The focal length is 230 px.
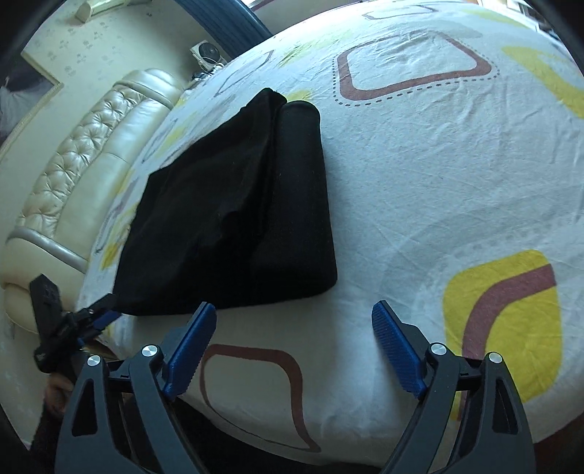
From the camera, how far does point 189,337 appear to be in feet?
0.263

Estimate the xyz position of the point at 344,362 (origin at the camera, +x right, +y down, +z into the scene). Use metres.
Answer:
(0.027, 0.065, 0.107)

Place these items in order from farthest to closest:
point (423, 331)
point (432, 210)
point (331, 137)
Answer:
point (331, 137) > point (432, 210) > point (423, 331)

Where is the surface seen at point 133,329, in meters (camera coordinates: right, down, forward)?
(-0.241, 0.128, 0.252)

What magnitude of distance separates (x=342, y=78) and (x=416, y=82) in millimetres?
110

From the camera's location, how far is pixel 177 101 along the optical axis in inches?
50.78

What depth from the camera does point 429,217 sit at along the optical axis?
11.4 centimetres

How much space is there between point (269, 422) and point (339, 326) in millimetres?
81

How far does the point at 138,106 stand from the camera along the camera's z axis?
1.047 m

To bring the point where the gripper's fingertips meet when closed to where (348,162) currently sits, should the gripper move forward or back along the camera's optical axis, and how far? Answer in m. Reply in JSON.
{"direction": "forward", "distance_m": 0.037}

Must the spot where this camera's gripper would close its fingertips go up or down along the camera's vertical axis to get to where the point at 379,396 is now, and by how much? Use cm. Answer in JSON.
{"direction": "down", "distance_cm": 4.2}

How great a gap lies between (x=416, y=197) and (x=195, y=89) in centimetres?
184.0

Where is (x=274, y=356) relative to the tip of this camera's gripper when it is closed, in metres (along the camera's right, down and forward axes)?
(-0.014, 0.035, 0.001)

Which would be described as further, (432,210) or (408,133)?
(408,133)

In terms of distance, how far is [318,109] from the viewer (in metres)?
0.223

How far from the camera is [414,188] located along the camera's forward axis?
5.00 inches

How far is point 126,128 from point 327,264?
1.583m

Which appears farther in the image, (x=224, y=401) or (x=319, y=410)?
(x=224, y=401)

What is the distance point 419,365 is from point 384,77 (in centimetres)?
27.5

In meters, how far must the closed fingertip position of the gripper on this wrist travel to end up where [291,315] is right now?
0.012

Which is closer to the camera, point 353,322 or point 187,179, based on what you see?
point 353,322

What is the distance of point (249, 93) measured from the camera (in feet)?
1.318

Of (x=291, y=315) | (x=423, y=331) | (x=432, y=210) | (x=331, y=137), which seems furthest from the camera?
(x=331, y=137)

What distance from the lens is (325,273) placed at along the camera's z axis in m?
0.110

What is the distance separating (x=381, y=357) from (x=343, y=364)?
2.1 centimetres

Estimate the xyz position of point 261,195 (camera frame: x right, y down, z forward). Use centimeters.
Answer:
(-2.0, -2.9, 12.9)

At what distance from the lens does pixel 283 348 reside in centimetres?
12.9
